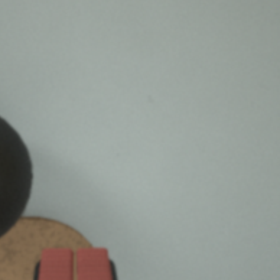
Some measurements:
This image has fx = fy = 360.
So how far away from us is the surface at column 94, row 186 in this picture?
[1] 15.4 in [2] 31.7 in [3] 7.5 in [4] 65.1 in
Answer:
[3]
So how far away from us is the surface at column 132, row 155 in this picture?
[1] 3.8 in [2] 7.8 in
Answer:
[2]
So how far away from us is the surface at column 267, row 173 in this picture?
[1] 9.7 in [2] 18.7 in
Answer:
[1]
